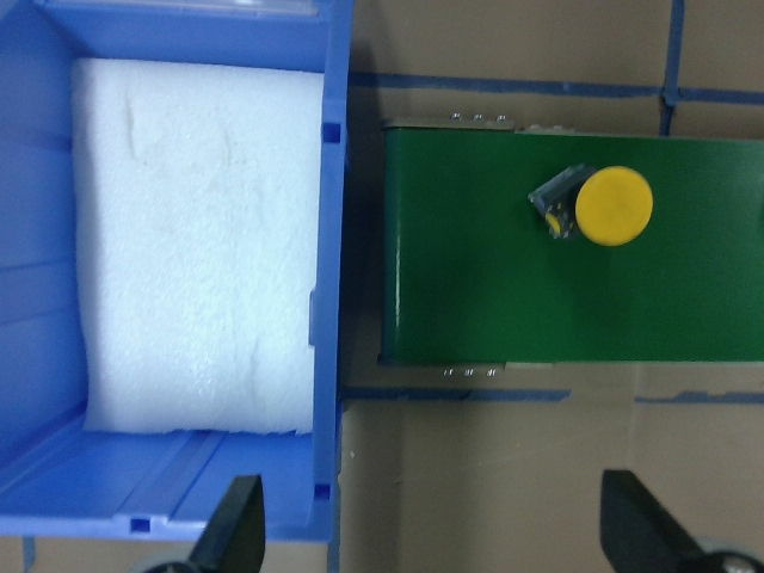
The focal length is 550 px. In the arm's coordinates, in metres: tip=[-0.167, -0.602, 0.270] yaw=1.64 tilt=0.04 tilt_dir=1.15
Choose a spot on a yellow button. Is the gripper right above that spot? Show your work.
Yellow button: at (614, 203)
Spot straight below the gripper: (394, 341)
Error right in the image ≈ 0.123 m
Error up in the image ≈ 0.085 m
Image right, in the arm's axes = (cos(yaw), sin(yaw)) = (cos(1.64), sin(1.64)) = (-0.069, 0.998)
Image up, in the arm's axes = (-sin(yaw), cos(yaw)) = (-0.998, -0.069)
Move = error right × image right + error up × image up = 0.123 × (-0.069, 0.998) + 0.085 × (-0.998, -0.069) = (-0.093, 0.117) m
Target = tip + move = (-0.167, -0.602) + (-0.093, 0.117) = (-0.260, -0.485) m
Distance to move = √((-0.093)² + 0.117²) = 0.149 m
Lined up (within 0.02 m)? 0.149 ≥ 0.02, so no
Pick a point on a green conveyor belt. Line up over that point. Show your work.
Green conveyor belt: at (484, 289)
Spot straight below the gripper: (394, 341)
Error right in the image ≈ 0.058 m
Error up in the image ≈ 0.032 m
Image right, in the arm's axes = (cos(yaw), sin(yaw)) = (cos(1.64), sin(1.64)) = (-0.069, 0.998)
Image up, in the arm's axes = (-sin(yaw), cos(yaw)) = (-0.998, -0.069)
Move = error right × image right + error up × image up = 0.058 × (-0.069, 0.998) + 0.032 × (-0.998, -0.069) = (-0.036, 0.056) m
Target = tip + move = (-0.167, -0.602) + (-0.036, 0.056) = (-0.203, -0.546) m
Distance to move = √((-0.036)² + 0.056²) = 0.067 m
Lined up already (within 0.02 m)? 0.067 ≥ 0.02, so no
